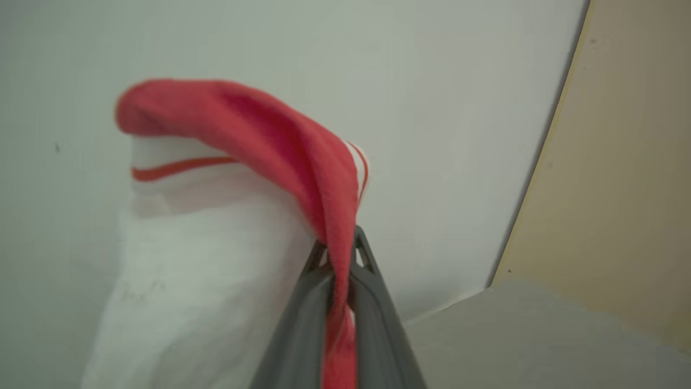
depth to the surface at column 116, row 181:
31.9 cm
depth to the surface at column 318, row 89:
40.5 cm
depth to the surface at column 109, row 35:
27.0 cm
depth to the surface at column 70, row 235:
31.2 cm
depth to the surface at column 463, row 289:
88.9 cm
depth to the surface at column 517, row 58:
60.7 cm
